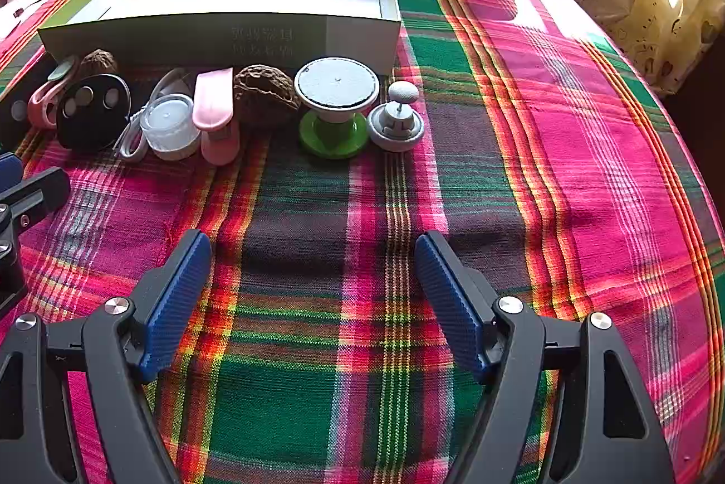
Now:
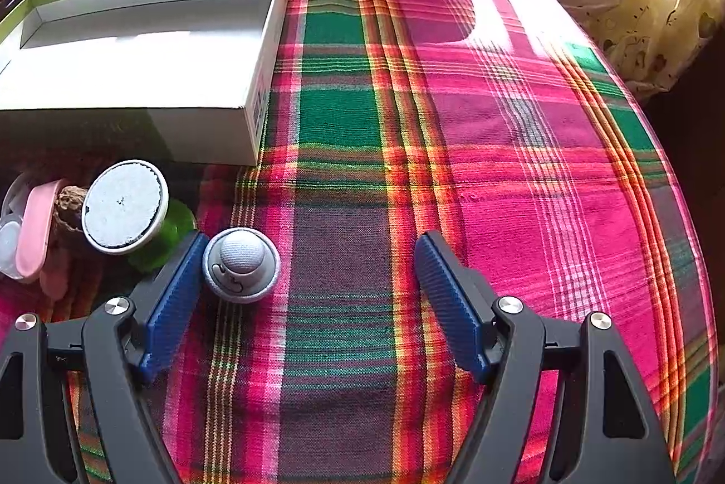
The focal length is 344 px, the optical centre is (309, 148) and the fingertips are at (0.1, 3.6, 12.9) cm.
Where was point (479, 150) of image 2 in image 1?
[535, 83]
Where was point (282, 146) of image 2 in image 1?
[406, 66]
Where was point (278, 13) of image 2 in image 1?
out of view
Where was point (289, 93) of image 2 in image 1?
[401, 37]
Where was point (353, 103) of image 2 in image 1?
[447, 47]
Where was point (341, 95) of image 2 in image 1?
[437, 42]
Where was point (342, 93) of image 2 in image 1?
[437, 41]
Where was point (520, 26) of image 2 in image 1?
[550, 17]
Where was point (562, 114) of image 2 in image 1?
[586, 73]
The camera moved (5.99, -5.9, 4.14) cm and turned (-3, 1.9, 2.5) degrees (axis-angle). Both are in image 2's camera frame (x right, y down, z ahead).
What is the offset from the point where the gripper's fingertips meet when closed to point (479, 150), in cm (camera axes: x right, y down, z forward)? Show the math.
Match in image 1: (535, 83)
Lens distortion: too large to triangulate
Depth ≈ 14.8 cm
Right of the camera ≈ 8.0 cm
Down from the camera ≈ 0.1 cm
From the fingertips = (right, down, depth) - fingertips = (8.0, 0.1, 14.8) - (0.1, 3.6, 12.9) = (7.9, -3.5, 1.9) cm
Between the fingers? no
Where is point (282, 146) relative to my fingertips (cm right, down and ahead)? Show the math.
Match in image 1: (406, 66)
Lens distortion: small
Without the rotation = (406, 66) rotated by (3, -1.9, -2.5) degrees = (391, 44)
Shift in x = 391 - 282 = 109 px
Pixels from centre = 391 - 309 = 82 px
Depth = (focal length * move right - pixels from centre * move ahead) / shift = (344 * 5.99 - 82 * 4.14) / 109 = (2060.56 - 339.48) / 109 = 1721.08 / 109 = 15.8 cm
Right of the camera = (x - centre x) * depth / focal length = (282 - 309) * 15.8 / 344 = -1.2 cm
Down from the camera = (y - centre y) * depth / focal length = (146 - 148) * 15.8 / 344 = -0.1 cm
From the fingertips = (right, down, depth) - fingertips = (-1.2, -0.1, 15.8) - (0.1, 3.6, 12.9) = (-1.3, -3.7, 2.9) cm
Between the fingers? no
